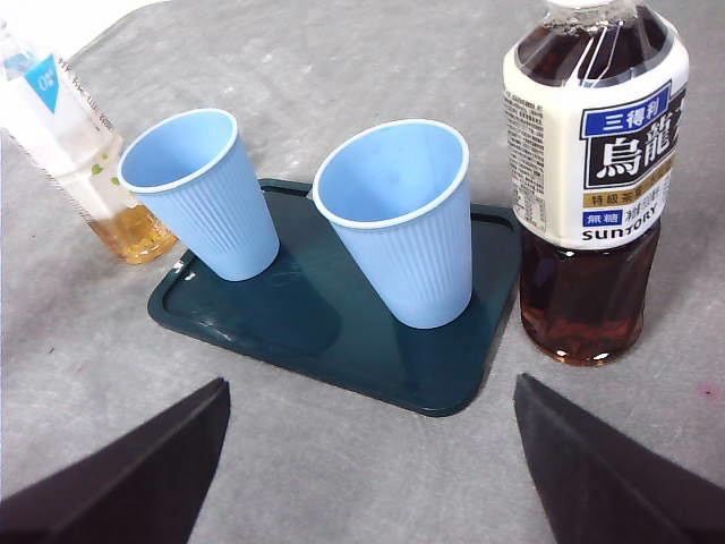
If x were measured rightward from the left edge, which of the tea bottle at (588, 180) and the image centre would have the higher x, the centre or the object?
a) the centre
b) the object
b)
If the camera were rotated 180 degrees about its viewing axis, would the tea bottle at (588, 180) appear to the left of the gripper?
a) no
b) yes
b)
